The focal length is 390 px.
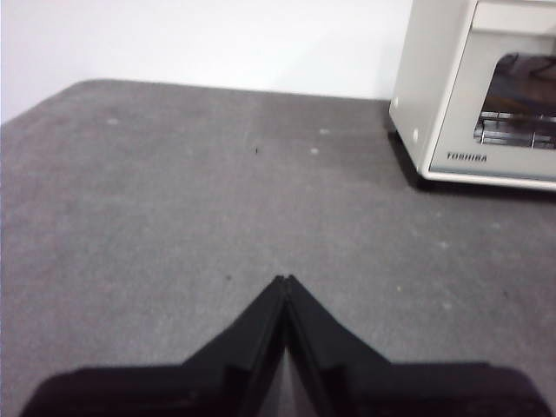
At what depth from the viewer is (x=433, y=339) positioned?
10.63 inches

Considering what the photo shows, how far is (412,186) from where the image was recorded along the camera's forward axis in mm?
455

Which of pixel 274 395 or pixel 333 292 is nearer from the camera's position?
pixel 274 395

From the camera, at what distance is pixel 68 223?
13.92 inches

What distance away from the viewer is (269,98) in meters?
0.705

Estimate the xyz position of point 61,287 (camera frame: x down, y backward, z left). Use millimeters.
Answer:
(57, -289, 163)

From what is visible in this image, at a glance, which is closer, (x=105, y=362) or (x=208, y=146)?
(x=105, y=362)

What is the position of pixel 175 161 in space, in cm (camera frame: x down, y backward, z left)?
(-5.7, -47.2, 13.1)

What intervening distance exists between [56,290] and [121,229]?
79 millimetres

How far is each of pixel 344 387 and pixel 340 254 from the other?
0.958 ft

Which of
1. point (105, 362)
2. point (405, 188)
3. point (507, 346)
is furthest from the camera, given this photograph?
point (405, 188)

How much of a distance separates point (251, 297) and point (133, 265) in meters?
0.100

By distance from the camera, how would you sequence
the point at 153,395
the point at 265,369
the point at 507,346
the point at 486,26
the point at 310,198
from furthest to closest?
the point at 310,198, the point at 486,26, the point at 507,346, the point at 265,369, the point at 153,395

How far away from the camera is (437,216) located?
40.3cm

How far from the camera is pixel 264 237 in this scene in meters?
0.355

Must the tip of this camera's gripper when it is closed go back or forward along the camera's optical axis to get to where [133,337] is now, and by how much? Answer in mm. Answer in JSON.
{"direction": "forward", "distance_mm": 133}

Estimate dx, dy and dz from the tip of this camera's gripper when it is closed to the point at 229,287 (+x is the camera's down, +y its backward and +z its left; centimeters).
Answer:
(3.0, -17.5, 4.2)

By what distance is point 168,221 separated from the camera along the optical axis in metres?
0.366

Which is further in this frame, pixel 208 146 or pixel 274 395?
pixel 208 146

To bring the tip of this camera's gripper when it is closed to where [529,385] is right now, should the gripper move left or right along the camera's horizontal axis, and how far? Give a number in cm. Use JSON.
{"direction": "right", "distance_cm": 3.3}

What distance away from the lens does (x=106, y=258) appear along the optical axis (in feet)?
1.044

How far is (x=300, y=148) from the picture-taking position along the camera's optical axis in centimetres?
52.9

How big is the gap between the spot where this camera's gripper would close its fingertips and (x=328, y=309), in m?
0.172

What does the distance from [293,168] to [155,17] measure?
1.386 ft

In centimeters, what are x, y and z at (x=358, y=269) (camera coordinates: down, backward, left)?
(5.0, -32.6, -6.1)

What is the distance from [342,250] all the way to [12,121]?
491 mm

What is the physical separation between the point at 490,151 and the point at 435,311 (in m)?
0.198
